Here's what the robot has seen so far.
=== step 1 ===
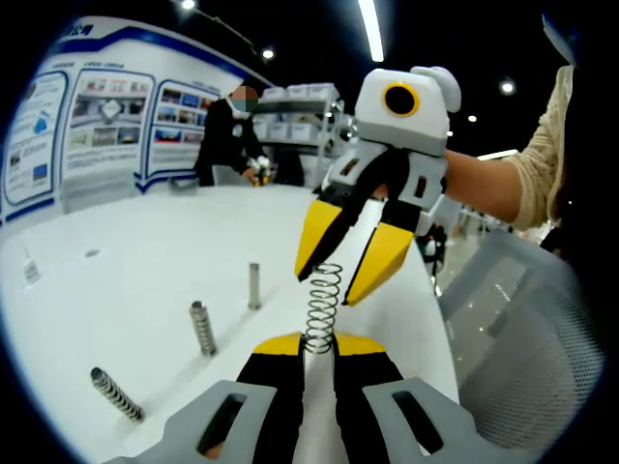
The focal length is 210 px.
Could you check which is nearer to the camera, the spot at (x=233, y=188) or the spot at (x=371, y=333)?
The spot at (x=371, y=333) is in front.
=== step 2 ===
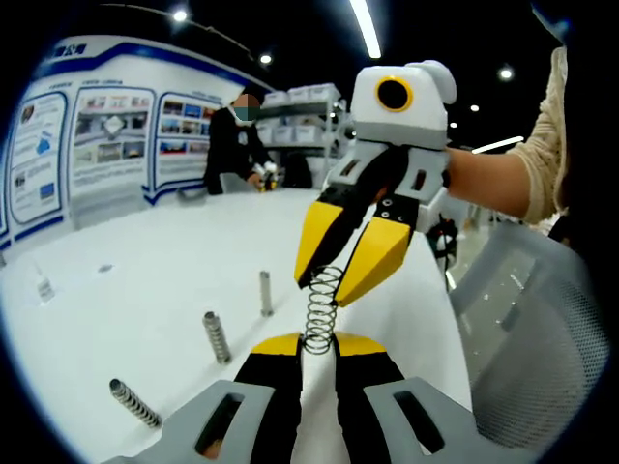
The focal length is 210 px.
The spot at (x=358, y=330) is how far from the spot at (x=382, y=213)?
Best guess: 168 millimeters.
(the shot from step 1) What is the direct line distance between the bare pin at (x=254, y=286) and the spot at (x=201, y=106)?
The distance is about 2643 millimeters.
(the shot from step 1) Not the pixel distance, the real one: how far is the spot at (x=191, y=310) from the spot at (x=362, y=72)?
Around 4034 millimeters, point to point.
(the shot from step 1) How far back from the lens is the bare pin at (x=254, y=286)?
It's roughly 218 millimeters from the lens.
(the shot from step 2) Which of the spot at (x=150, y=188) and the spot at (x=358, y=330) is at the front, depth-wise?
The spot at (x=358, y=330) is closer.
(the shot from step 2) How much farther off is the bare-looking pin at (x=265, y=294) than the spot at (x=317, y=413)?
Roughly 106 millimeters farther from the camera.
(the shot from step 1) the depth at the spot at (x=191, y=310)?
I'd say 132 millimeters.
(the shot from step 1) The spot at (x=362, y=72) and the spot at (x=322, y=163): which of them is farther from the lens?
The spot at (x=362, y=72) is the farther one.
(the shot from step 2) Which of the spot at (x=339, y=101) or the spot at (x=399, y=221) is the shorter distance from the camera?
The spot at (x=399, y=221) is nearer.
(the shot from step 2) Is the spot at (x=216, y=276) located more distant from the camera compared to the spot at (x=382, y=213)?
yes
